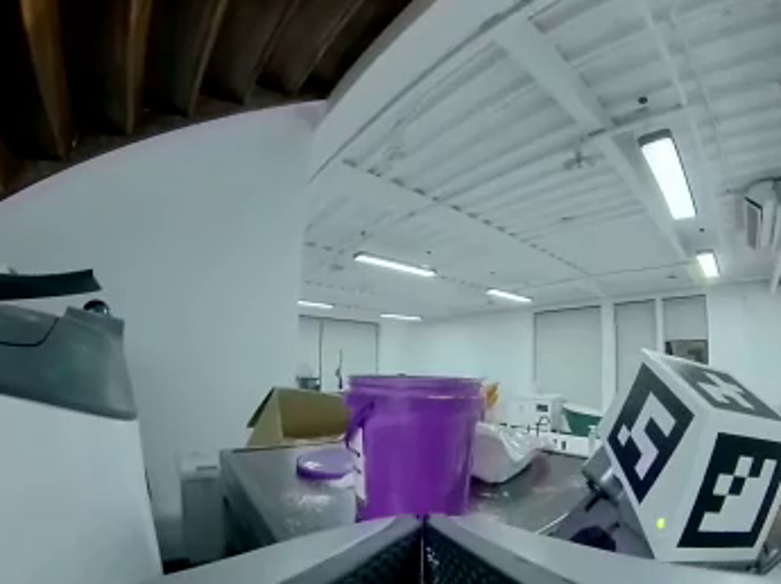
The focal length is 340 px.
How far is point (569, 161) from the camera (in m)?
1.880
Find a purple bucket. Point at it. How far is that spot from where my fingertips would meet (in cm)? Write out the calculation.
Where the fingertips would meet: pixel (440, 499), depth ≈ 11.0 cm
Purple bucket: pixel (419, 440), depth ≈ 33.9 cm
Ahead = object depth - fingertip depth = 33.9 - 11.0 = 22.9 cm
Right of the fingertips ≈ -0.5 cm
Down from the fingertips ≈ 4.6 cm
Straight-line distance = √(ahead² + right² + down²) = √(22.9² + (-0.5)² + 4.6²) = 23.4 cm
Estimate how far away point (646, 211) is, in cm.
282.3
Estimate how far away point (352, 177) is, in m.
2.637
